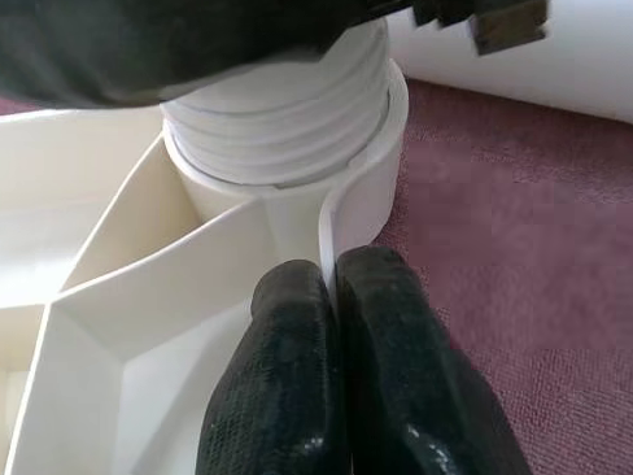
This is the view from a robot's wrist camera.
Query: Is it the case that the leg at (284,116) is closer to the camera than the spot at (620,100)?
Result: yes
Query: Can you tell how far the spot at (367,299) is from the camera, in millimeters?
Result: 73 mm
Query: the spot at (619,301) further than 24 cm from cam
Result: no
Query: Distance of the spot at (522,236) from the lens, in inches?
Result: 5.3 in
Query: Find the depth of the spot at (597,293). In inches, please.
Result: 5.0 in
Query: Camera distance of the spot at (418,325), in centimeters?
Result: 6.7 cm
